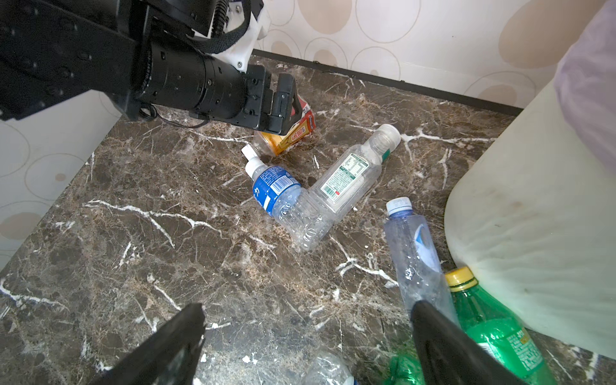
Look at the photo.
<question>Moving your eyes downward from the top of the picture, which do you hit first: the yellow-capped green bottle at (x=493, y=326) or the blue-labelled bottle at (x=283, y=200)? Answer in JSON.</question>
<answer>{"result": "the blue-labelled bottle"}</answer>
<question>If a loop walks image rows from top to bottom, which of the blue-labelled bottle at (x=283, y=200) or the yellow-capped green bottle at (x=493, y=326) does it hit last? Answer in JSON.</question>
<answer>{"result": "the yellow-capped green bottle"}</answer>
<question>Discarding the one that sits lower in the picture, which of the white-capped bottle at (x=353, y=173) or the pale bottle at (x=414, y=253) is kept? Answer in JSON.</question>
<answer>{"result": "the white-capped bottle"}</answer>
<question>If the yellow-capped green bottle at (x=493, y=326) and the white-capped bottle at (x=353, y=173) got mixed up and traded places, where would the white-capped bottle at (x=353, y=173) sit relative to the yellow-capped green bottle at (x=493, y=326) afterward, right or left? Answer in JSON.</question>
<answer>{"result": "right"}</answer>
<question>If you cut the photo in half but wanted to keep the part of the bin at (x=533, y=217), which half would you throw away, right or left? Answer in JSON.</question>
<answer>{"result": "left"}</answer>
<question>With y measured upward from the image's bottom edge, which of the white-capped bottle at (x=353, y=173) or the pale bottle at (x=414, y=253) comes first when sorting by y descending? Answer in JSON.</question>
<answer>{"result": "the white-capped bottle"}</answer>
